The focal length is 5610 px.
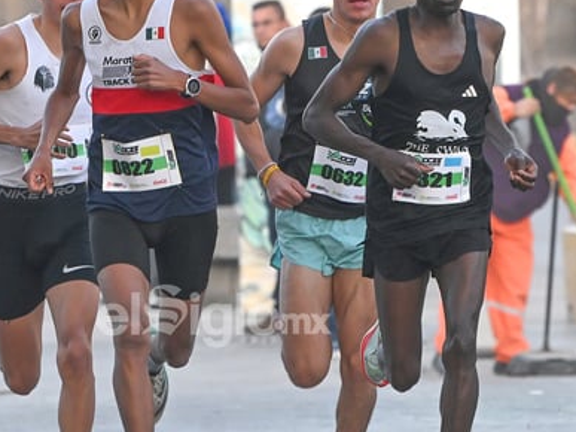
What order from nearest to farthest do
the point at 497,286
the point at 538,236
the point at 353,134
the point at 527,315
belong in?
the point at 353,134, the point at 497,286, the point at 527,315, the point at 538,236

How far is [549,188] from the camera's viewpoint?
34392mm

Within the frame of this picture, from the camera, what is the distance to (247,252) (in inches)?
1432

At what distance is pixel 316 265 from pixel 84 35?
126 cm

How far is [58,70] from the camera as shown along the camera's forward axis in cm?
2007

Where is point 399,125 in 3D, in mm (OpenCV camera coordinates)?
(365, -295, 18376)

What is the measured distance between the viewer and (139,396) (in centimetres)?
1883

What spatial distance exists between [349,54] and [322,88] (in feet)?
0.72

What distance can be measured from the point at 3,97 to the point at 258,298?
16.1m

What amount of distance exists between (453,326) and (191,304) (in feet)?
5.23

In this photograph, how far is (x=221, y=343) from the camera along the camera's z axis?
35307 millimetres

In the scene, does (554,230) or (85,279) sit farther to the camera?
(554,230)

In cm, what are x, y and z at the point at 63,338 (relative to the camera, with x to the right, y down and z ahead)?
(-78, 43, 1941)

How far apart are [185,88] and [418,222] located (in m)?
0.96

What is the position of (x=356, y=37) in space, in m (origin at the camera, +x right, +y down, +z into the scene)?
(0.22, -0.58, 18.39)

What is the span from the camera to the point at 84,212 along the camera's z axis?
1996 cm

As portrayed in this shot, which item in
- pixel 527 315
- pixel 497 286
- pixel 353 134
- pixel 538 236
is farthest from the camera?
pixel 538 236

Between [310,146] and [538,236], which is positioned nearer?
[310,146]

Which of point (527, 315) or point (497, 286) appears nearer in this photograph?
point (497, 286)

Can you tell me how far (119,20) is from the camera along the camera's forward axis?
61.9ft

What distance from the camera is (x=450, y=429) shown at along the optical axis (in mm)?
18074

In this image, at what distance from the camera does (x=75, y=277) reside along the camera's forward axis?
64.7 feet

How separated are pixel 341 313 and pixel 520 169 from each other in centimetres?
168
